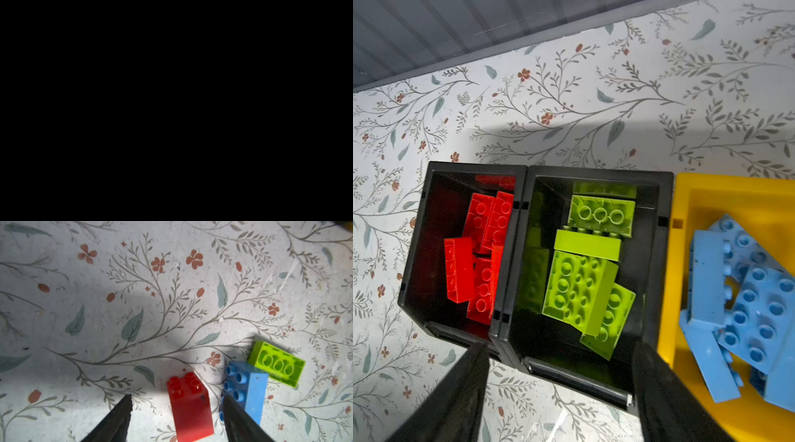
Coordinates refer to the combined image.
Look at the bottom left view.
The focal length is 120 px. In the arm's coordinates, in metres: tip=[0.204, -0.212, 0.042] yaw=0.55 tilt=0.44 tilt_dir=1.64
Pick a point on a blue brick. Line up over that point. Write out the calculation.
Blue brick: at (248, 393)
Going straight down, the gripper lands at: (176, 401)
Gap right in the image ≈ 0.064 m
Gap up in the image ≈ -0.001 m
Image right, in the arm's axes = (cos(yaw), sin(yaw)) = (cos(0.55), sin(0.55)) = (0.853, 0.523)
Image up, in the arm's axes = (-sin(yaw), cos(yaw)) = (-0.523, 0.853)
Move = gap right × image right + gap up × image up = 0.064 × (0.853, 0.523) + (-0.001) × (-0.523, 0.853) = (0.055, 0.033) m
Target = tip + move = (0.204, -0.212) + (0.055, 0.033) = (0.259, -0.179) m
Distance to move = √(0.055² + 0.033²) = 0.064 m
Already lined up (within 0.02 m)? 0.064 ≥ 0.02, so no
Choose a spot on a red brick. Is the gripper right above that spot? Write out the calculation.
Red brick: at (189, 404)
Going straight down, the gripper lands at: (176, 401)
Gap right in the image ≈ 0.010 m
Gap up in the image ≈ -0.004 m
Image right, in the arm's axes = (cos(yaw), sin(yaw)) = (cos(0.55), sin(0.55)) = (0.853, 0.523)
Image up, in the arm's axes = (-sin(yaw), cos(yaw)) = (-0.523, 0.853)
Move = gap right × image right + gap up × image up = 0.010 × (0.853, 0.523) + (-0.004) × (-0.523, 0.853) = (0.011, 0.002) m
Target = tip + move = (0.204, -0.212) + (0.011, 0.002) = (0.215, -0.210) m
Distance to move = √(0.011² + 0.002²) = 0.011 m
Lined up (within 0.02 m)? 0.011 < 0.02, so yes
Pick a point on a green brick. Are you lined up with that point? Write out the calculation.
Green brick: at (277, 363)
Going straight down, the gripper lands at: (176, 401)
Gap right in the image ≈ 0.121 m
Gap up in the image ≈ 0.012 m
Image right, in the arm's axes = (cos(yaw), sin(yaw)) = (cos(0.55), sin(0.55)) = (0.853, 0.523)
Image up, in the arm's axes = (-sin(yaw), cos(yaw)) = (-0.523, 0.853)
Move = gap right × image right + gap up × image up = 0.121 × (0.853, 0.523) + 0.012 × (-0.523, 0.853) = (0.097, 0.074) m
Target = tip + move = (0.204, -0.212) + (0.097, 0.074) = (0.301, -0.138) m
Distance to move = √(0.097² + 0.074²) = 0.122 m
Lined up (within 0.02 m)? 0.122 ≥ 0.02, so no
